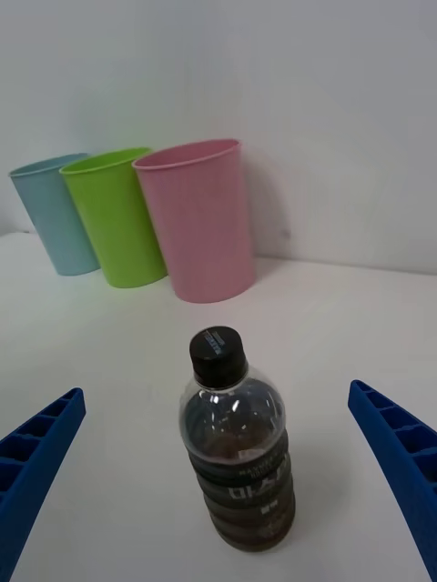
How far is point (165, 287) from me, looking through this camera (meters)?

Its depth is about 0.654 meters.

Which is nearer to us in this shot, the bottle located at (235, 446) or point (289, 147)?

The bottle located at (235, 446), it seems.

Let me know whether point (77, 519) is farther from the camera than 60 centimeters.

No.

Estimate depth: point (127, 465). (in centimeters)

Roughly 35.1 centimeters.

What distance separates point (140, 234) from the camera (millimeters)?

It's roughly 621 millimeters from the lens.

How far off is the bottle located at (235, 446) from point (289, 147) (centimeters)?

It comes to 47.4 centimeters.

